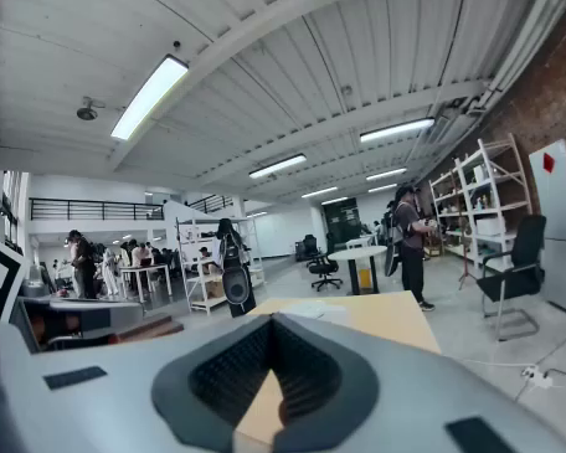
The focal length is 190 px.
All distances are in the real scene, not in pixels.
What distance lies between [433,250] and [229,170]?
5.419m

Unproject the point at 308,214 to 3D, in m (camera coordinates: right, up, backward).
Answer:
(0.803, 0.387, -5.862)

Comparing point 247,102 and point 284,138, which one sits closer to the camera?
point 247,102

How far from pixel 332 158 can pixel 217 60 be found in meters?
3.679

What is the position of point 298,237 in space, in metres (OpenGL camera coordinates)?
(0.502, -0.364, -6.036)

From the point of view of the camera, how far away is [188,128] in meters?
2.220

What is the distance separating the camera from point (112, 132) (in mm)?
1357

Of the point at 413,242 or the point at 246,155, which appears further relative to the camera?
the point at 246,155

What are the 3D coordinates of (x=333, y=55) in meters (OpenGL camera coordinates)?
(0.532, 1.723, -1.462)

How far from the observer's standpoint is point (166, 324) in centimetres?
251.9

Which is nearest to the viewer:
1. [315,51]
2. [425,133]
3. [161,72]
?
[161,72]

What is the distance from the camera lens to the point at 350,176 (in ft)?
18.185

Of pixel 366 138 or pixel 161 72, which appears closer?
pixel 161 72

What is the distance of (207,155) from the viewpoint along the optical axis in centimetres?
314.0

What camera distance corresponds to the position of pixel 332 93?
208.6 centimetres

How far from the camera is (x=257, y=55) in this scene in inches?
53.52

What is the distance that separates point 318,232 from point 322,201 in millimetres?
1016

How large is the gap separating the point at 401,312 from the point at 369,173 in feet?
17.886

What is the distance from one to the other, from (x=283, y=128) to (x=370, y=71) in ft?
4.913

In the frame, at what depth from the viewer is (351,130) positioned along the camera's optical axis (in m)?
3.125

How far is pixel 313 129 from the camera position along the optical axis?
2808mm

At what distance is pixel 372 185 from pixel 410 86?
3.656 meters

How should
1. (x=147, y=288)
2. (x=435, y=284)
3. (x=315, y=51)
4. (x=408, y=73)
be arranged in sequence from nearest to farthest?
1. (x=315, y=51)
2. (x=408, y=73)
3. (x=435, y=284)
4. (x=147, y=288)
